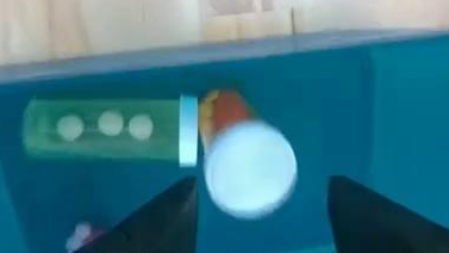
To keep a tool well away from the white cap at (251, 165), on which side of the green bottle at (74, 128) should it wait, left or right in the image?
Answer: Left.
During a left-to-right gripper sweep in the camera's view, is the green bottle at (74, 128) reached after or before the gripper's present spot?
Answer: Before.
